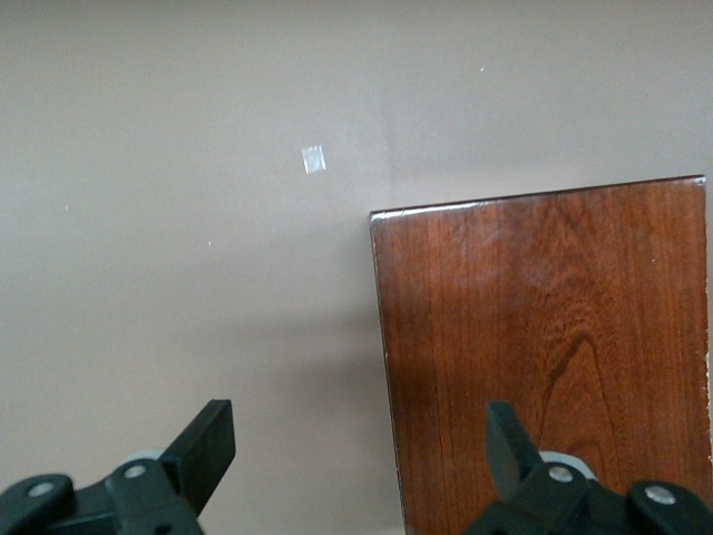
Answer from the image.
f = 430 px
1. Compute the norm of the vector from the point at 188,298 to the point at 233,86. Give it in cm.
26.7 cm
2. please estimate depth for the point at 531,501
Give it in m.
0.096 m
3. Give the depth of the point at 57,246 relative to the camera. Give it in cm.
54.6 cm
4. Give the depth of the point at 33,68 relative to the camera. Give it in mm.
516 mm
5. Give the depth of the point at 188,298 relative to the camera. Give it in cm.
55.2 cm
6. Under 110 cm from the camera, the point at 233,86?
yes
